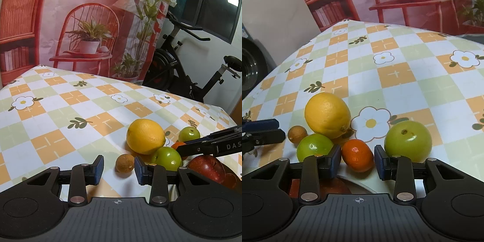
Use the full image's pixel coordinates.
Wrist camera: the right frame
<question>The small orange tangerine at (358, 155) and the lemon at (327, 115): which of them is farther from the lens?
[1] the lemon [2] the small orange tangerine</question>
<answer>[1] the lemon</answer>
<question>For the small orange tangerine at (358, 155), is its width over 4 centimeters?
[1] Yes [2] No</question>
<answer>[2] No</answer>
